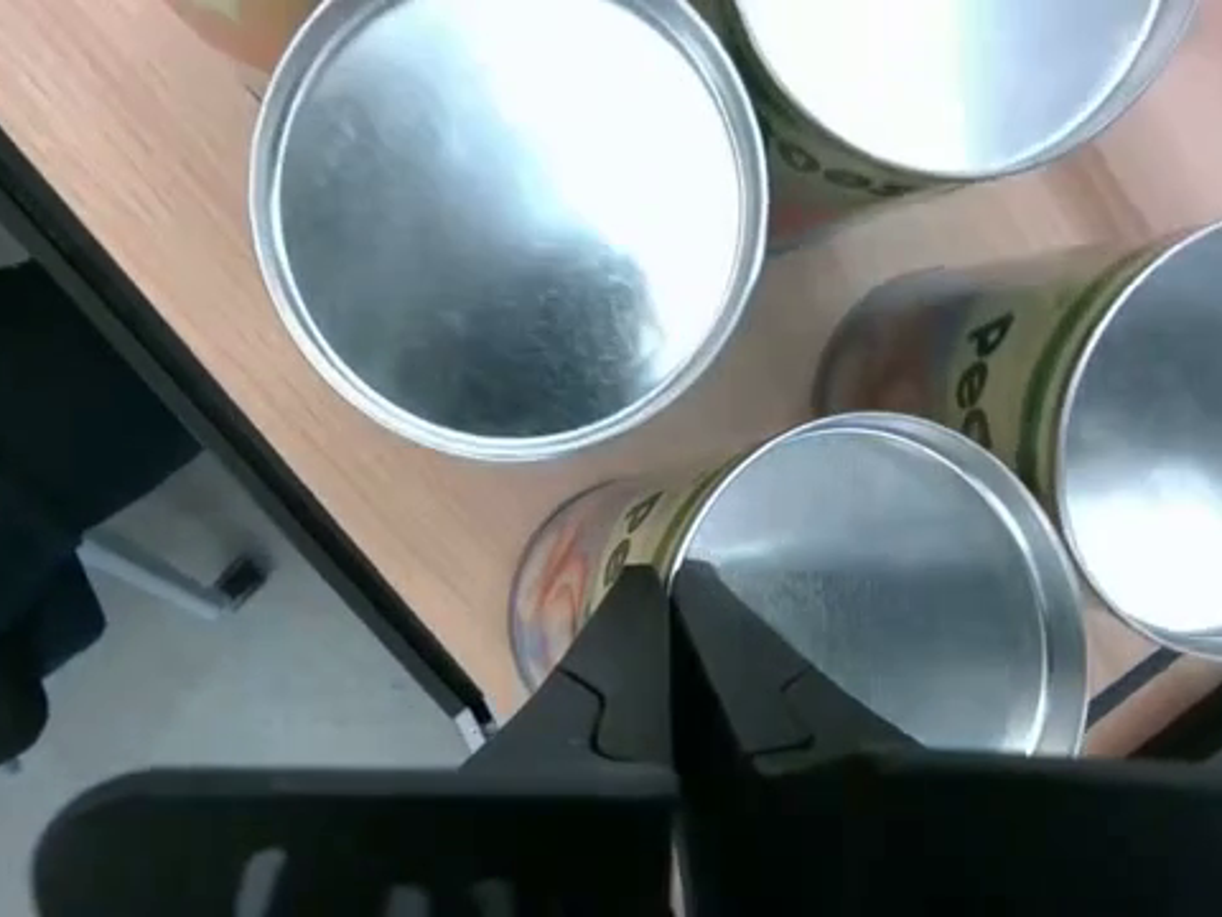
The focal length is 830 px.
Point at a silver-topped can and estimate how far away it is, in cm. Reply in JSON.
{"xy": [510, 255], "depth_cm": 12.2}
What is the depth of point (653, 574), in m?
0.101
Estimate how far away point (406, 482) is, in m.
0.213
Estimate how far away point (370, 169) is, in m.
0.117
